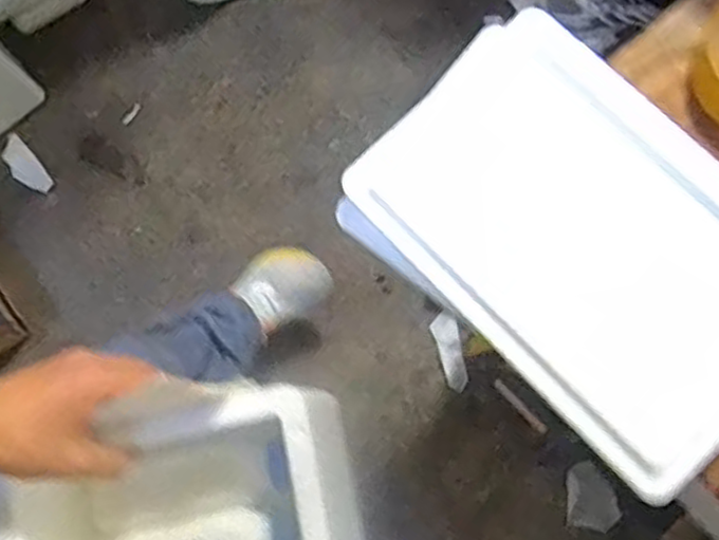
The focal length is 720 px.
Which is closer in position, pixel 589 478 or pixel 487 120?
pixel 487 120

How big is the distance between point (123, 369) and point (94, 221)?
0.86m

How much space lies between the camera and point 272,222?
48.66 inches

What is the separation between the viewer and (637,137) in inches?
22.67

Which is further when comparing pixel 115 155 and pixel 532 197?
pixel 115 155

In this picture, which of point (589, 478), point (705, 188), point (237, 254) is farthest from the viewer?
point (237, 254)

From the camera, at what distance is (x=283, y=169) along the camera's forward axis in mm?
1261

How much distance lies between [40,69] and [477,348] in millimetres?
930

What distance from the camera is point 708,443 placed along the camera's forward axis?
19.41 inches

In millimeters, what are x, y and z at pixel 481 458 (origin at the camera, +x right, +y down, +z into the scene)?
(194, 299, 1119)

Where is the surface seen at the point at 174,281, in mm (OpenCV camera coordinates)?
(-310, 21, 1239)

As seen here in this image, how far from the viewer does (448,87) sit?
1.973ft

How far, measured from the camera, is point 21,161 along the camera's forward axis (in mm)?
1312

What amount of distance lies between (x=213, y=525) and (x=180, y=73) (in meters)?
1.00

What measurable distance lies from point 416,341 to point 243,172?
0.42 m

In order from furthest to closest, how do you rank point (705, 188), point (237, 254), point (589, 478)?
point (237, 254), point (589, 478), point (705, 188)

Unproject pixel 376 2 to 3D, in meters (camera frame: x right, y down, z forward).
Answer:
(0.033, -0.473, 1.315)

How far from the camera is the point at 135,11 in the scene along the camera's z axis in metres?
1.37

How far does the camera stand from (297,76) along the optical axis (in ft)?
4.30

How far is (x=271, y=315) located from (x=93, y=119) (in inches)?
21.92

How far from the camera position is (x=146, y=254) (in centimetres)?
125.0

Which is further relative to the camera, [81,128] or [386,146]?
[81,128]

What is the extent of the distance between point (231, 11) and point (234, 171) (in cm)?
30.1
